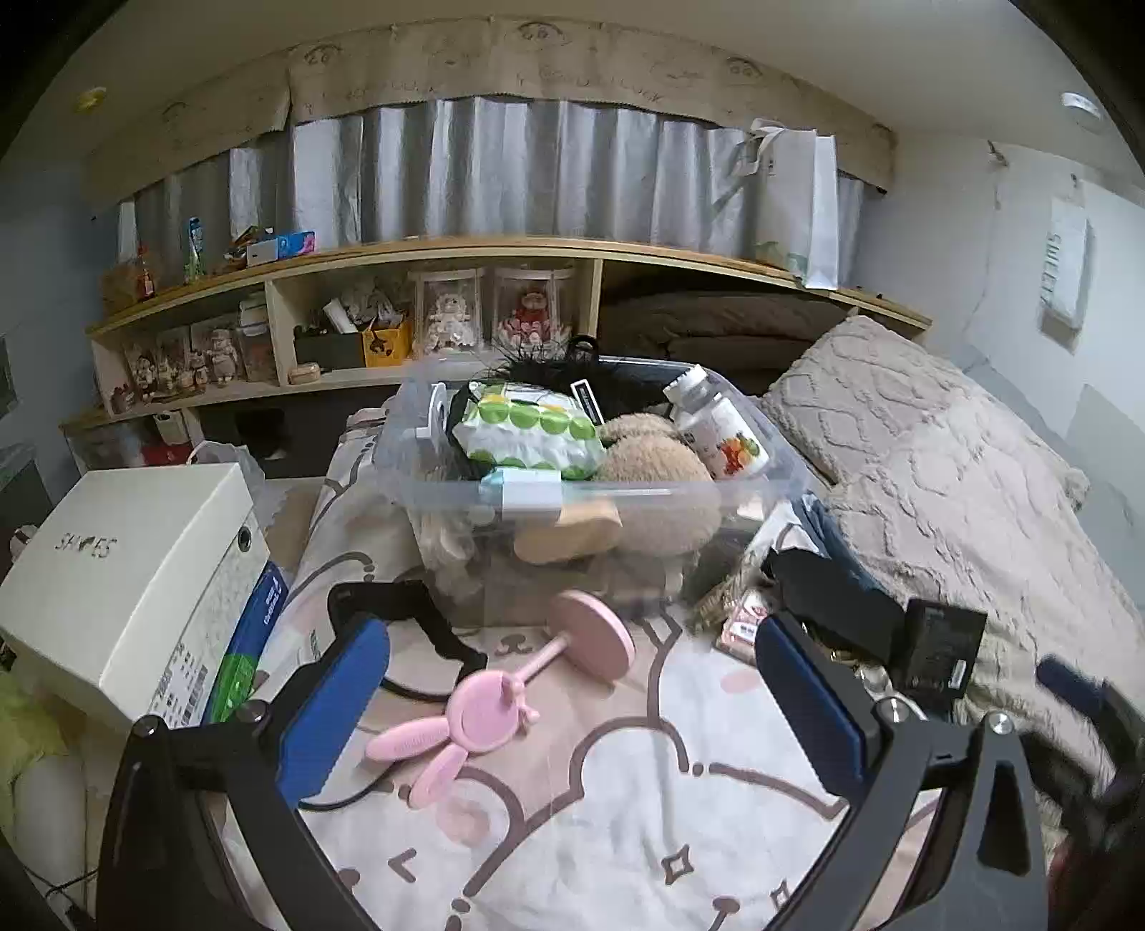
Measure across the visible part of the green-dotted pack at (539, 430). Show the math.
True size ~ 11.9 cm
Opposite edges: (462, 418), (600, 440)
Size in the image = sqrt((600 - 462)**2 + (440 - 418)**2) = 140 px
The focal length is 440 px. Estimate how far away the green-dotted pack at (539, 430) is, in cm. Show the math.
Depth = focal length * true size / size in the image = 440 * 11.9 / 140 = 37.4 cm
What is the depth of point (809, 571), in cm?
44.0
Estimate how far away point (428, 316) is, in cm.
88.2
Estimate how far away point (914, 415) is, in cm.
58.8
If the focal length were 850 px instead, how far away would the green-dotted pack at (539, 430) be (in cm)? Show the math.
Depth = focal length * true size / size in the image = 850 * 11.9 / 140 = 72.2 cm
